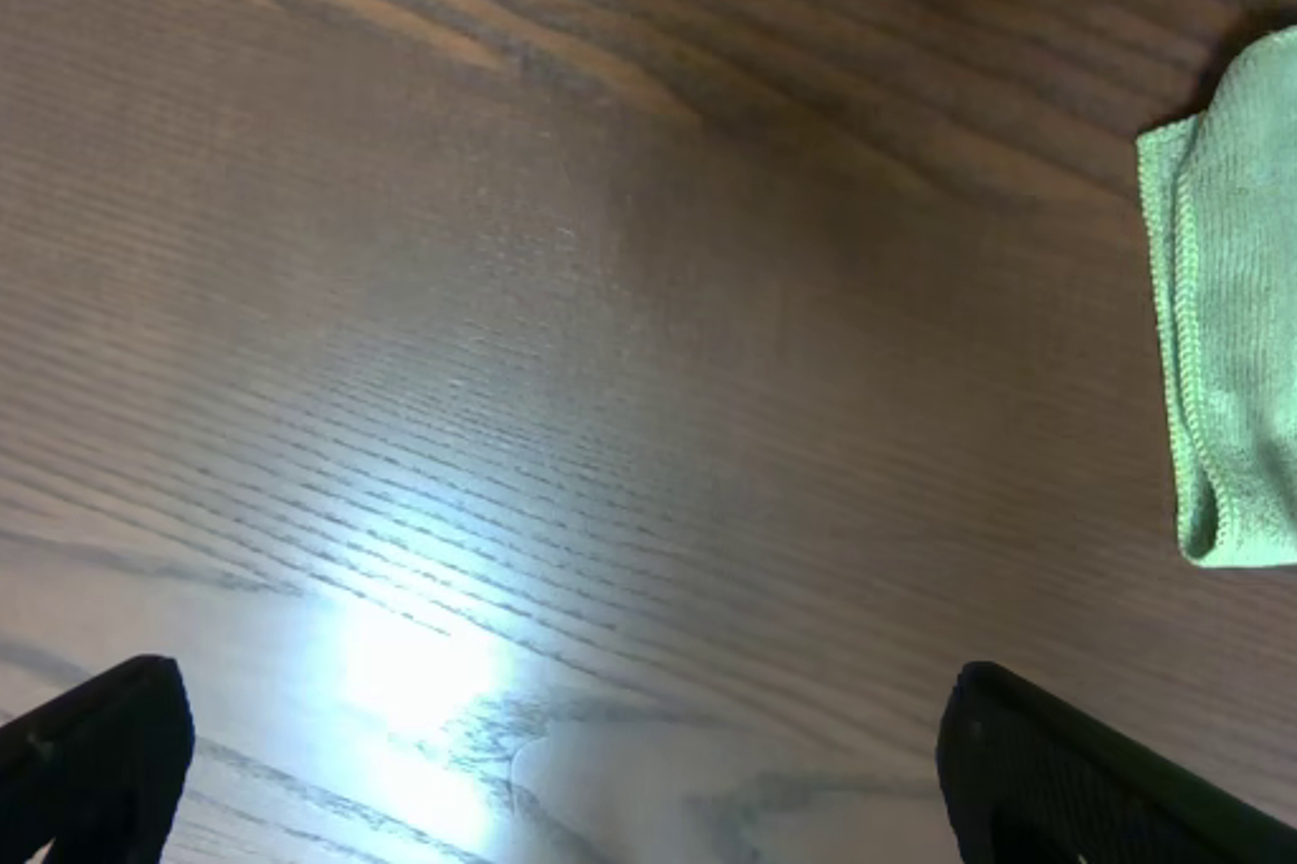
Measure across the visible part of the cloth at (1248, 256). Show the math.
True size ≈ 15.1 cm
Endpoints: (1248, 49), (1248, 566)
Size in pixels = 566 - 49 = 517 px
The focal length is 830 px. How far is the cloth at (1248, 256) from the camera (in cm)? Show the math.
Depth = focal length · true size / size in pixels = 830 · 15.1 / 517 = 24.2 cm
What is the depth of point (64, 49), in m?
0.257
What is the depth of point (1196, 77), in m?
0.240
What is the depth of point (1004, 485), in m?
0.259
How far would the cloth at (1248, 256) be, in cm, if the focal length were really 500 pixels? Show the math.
Depth = focal length · true size / size in pixels = 500 · 15.1 / 517 = 14.6 cm
